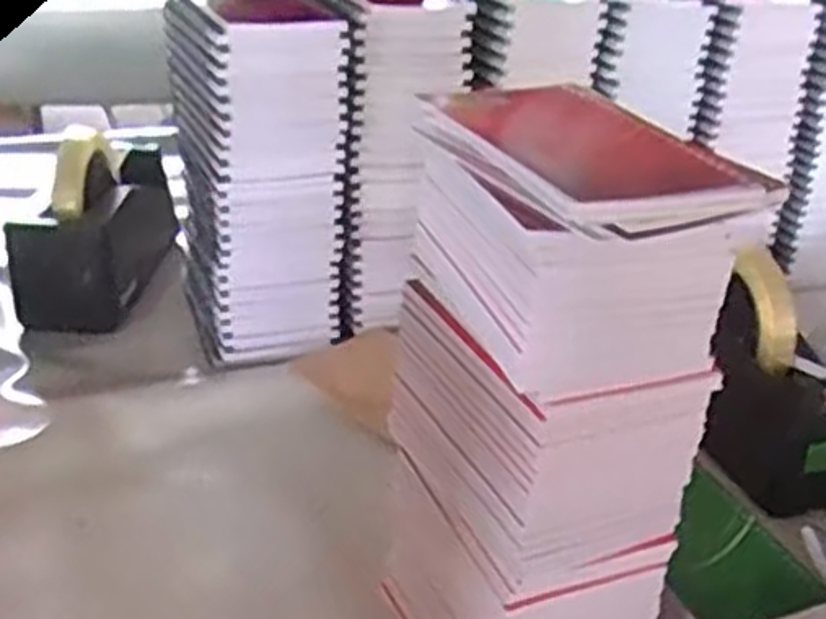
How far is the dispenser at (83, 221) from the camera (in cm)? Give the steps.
Edges: (95, 132), (95, 333)
Actual span: about 16.4 cm
Span in pixels = 333 - 132 = 201 px
Focal length: about 1040 px
Depth = focal length * actual span / span in pixels = 1040 * 16.4 / 201 = 84.9 cm
